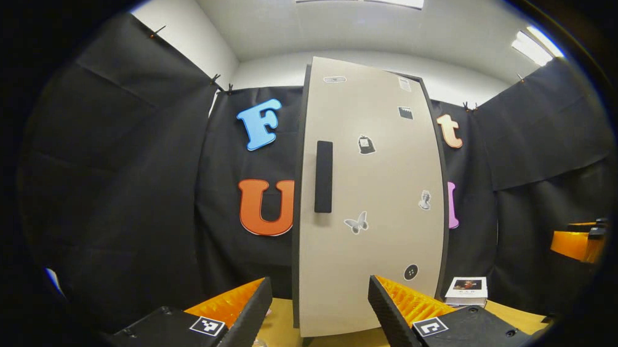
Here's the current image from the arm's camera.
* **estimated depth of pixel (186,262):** 72.9 centimetres
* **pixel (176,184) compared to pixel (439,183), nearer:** pixel (439,183)
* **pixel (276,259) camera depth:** 77.5 centimetres
